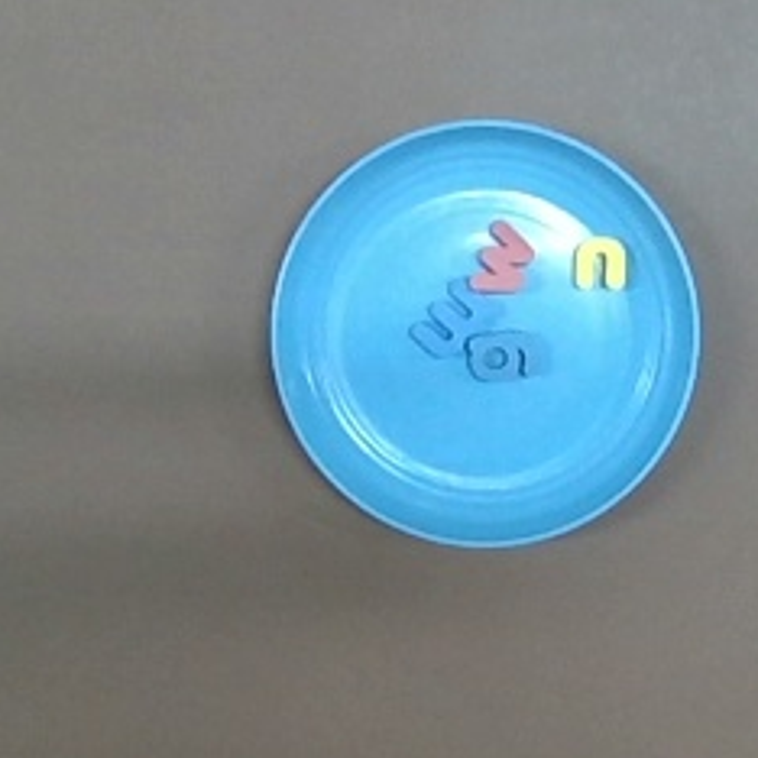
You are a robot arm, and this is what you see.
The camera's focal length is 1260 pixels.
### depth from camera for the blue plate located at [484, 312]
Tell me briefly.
The range from the camera to the blue plate located at [484, 312] is 23.4 inches.

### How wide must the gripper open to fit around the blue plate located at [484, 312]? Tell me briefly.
Measured across, the blue plate located at [484, 312] comes to 7.7 inches.

